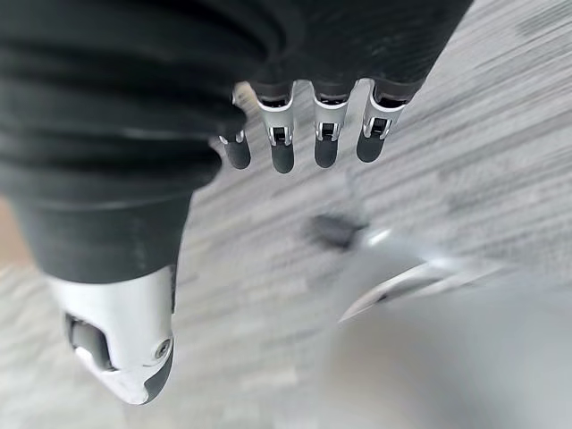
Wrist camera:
In this image, is the spot at pixel [86, 351] over 5 cm away from the camera?

yes

What's the length of the vector from the spot at pixel [86, 351] to the spot at pixel [337, 100] in cm?

About 14.2 cm apart.

Please report the distance between the lens and the spot at pixel [107, 351]. Report lengths in cm.

Approximately 7.7 cm.

Find the distance between the spot at pixel [495, 35] and the spot at pixel [466, 222]. Report lengths in cm.

approx 33.5 cm

How far away from the viewer does the spot at pixel [337, 100] sit in cm?

Depth: 14.0 cm.

Judge whether the spot at pixel [450, 185] lies more than 130 cm away from the camera.

no

Let me know the depth of the spot at pixel [466, 222]. Report lengths in cm.

Close to 51.7 cm.

